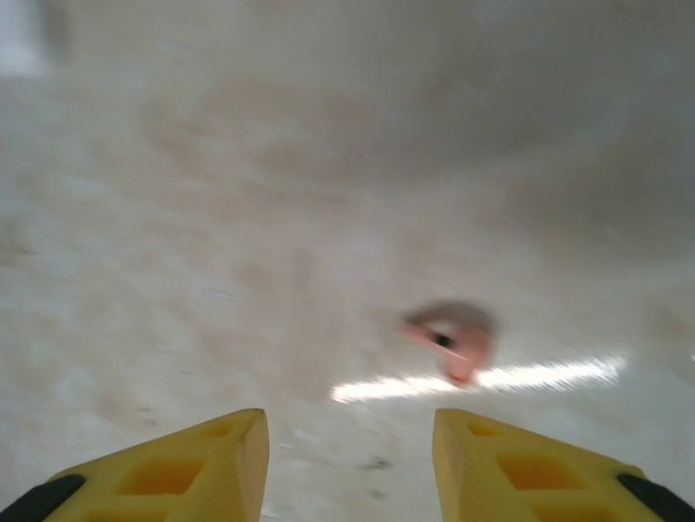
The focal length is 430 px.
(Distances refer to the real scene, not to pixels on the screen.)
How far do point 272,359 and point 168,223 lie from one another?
0.257 ft

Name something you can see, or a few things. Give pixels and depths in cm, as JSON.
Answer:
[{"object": "tabletop", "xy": [217, 218], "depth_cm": 18.4}]

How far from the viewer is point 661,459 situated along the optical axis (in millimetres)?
133

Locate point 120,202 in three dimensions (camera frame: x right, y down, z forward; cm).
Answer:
(-11.0, -2.8, 20.8)

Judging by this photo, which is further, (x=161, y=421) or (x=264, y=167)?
(x=161, y=421)

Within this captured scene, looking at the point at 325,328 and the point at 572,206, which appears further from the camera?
the point at 325,328

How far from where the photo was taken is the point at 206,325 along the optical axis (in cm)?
20.4

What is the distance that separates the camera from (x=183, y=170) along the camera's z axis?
0.186 m

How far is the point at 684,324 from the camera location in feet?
0.399

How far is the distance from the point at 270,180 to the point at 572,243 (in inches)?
4.26

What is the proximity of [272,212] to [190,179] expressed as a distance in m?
0.043

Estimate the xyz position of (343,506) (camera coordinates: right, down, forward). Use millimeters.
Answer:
(-2, 113, 196)

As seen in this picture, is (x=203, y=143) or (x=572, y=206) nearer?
(x=572, y=206)

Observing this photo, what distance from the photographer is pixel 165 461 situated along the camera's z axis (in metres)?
0.070

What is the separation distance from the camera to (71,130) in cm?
20.9

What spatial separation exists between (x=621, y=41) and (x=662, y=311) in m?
0.075

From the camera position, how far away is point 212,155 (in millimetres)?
177

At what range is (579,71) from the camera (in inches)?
4.62
